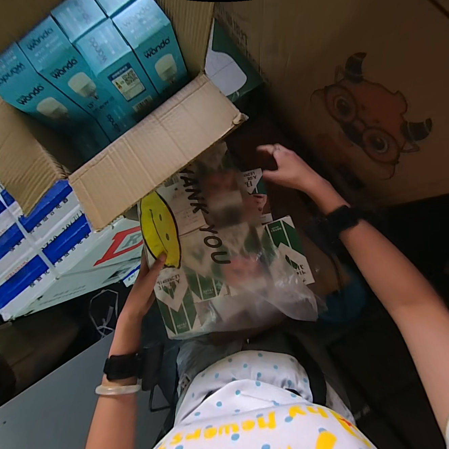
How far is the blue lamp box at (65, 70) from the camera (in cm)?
41.9
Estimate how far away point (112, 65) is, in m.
0.371
